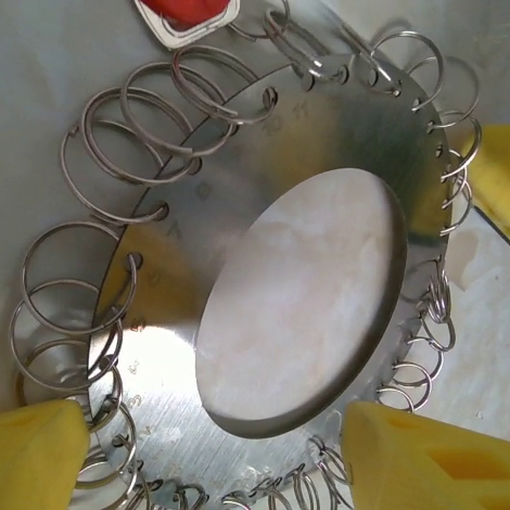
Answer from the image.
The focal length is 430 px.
Question: The red-tagged key at pixel (188, 16): still ahead of the fingertips after they advance 2 centimetres in the direction they face?
Answer: yes

Question: How much should the claw move across and up or down to aim at the red-tagged key at pixel (188, 16), in centimetres? Count left and up as positive.
Answer: (0.5, 7.9)

